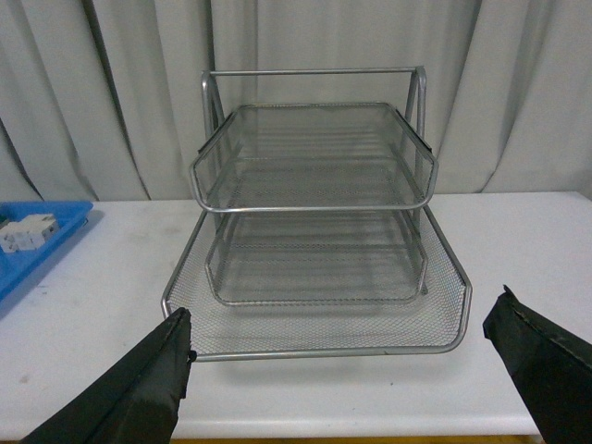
- Check which of point (26, 45) and point (556, 369) is farther from the camera. Answer in JSON.
- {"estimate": "point (26, 45)"}
- How far off is point (458, 427) from whoever took this picture? I need it in millimeters. Answer in JSON.
- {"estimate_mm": 334}
- How far into the scene is point (524, 52), counting from the camera? I need it in millimeters. Answer in JSON.
- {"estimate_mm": 560}
